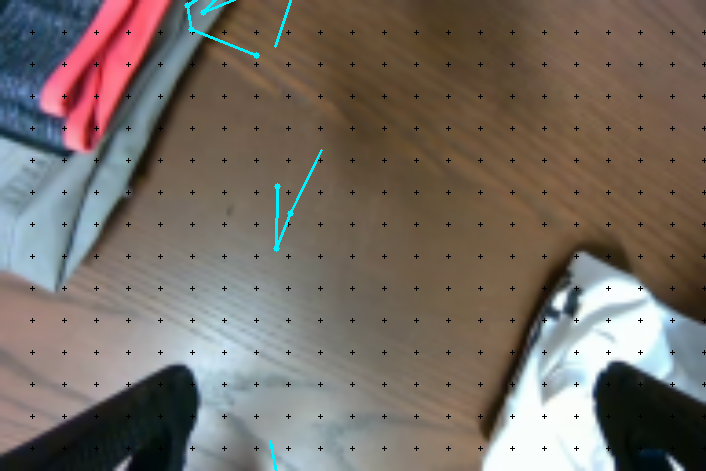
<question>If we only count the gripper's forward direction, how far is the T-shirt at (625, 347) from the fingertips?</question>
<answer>163 millimetres ahead.</answer>
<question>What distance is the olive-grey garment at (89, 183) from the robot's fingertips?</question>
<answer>About 251 millimetres from the olive-grey garment at (89, 183).</answer>
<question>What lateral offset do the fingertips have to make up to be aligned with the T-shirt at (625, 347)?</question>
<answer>Probably 162 millimetres right.</answer>
